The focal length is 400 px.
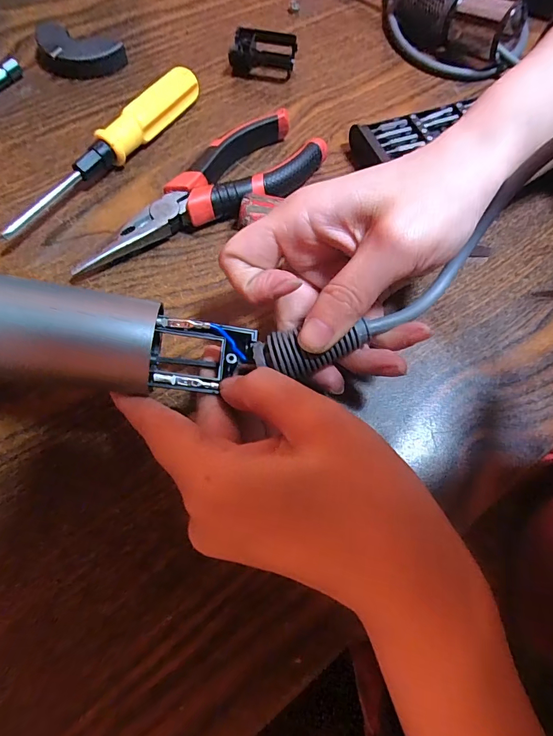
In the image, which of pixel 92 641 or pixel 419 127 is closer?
pixel 92 641

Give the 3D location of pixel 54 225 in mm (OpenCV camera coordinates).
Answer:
(-125, -81, 225)

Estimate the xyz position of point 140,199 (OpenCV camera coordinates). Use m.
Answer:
(-0.080, -0.100, 0.236)

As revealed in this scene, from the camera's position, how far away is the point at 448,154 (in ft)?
0.519

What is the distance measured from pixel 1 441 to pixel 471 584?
19.3 cm

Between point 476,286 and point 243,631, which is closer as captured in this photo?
point 243,631

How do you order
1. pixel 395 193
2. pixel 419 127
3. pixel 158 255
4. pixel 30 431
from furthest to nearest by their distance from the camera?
1. pixel 419 127
2. pixel 158 255
3. pixel 30 431
4. pixel 395 193

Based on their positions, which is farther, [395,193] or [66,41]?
[66,41]

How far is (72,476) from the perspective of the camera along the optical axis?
175mm

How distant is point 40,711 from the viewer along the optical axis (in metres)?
0.143

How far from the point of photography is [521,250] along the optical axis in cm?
23.4

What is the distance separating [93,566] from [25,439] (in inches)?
2.54

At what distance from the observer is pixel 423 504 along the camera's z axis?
0.129 meters

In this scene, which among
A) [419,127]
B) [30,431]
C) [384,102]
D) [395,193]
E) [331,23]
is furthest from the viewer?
[331,23]

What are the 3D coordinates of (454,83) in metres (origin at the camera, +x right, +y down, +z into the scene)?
(0.128, -0.205, 0.287)

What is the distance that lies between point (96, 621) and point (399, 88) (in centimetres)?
36.1

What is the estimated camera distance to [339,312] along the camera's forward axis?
15.5 cm

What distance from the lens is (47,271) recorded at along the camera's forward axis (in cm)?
21.3

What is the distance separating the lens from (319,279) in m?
0.178

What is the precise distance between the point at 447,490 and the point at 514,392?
0.206 feet

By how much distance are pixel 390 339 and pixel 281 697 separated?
0.143 m

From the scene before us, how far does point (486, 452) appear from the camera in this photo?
0.187 metres
